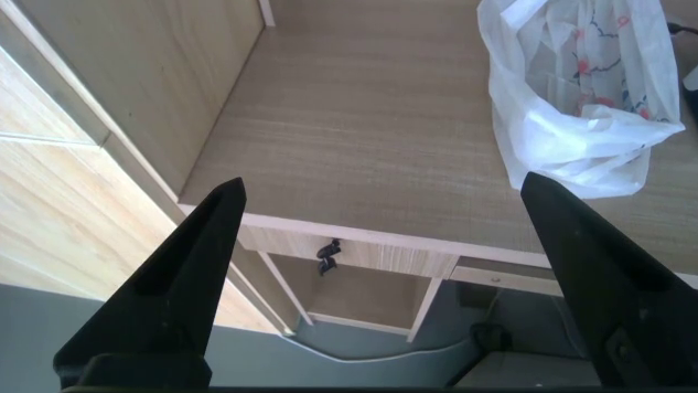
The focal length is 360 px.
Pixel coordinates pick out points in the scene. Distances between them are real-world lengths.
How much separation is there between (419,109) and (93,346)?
39.9 cm

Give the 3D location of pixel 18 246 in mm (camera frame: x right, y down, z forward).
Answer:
(-492, 75, 534)

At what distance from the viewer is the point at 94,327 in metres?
0.071

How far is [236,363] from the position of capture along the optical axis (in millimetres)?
875

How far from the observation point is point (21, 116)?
0.258 meters

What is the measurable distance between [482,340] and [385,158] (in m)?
0.686

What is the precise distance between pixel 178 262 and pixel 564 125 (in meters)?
0.301

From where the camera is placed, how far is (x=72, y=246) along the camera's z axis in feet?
1.605

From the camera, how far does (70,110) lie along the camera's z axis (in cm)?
25.0

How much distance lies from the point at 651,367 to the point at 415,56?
45.7 centimetres

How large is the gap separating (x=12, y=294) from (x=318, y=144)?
44.60 inches

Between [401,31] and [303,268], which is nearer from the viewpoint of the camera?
[401,31]

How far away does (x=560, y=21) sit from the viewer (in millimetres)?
456

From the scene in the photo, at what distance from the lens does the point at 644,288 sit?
3.13 inches

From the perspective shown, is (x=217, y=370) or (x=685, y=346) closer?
(x=685, y=346)

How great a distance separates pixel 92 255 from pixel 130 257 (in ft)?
0.226

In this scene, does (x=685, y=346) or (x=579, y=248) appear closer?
(x=685, y=346)

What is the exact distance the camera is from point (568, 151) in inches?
11.88

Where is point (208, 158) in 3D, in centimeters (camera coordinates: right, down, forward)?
(-15.3, -4.1, 39.7)

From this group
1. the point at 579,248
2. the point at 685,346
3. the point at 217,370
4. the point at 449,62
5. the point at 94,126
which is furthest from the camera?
the point at 217,370

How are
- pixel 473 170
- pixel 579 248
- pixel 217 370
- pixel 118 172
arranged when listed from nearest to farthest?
pixel 579 248, pixel 118 172, pixel 473 170, pixel 217 370

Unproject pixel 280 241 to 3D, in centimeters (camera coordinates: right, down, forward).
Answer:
(-7.9, 5.2, 41.9)

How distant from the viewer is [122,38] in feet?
0.895
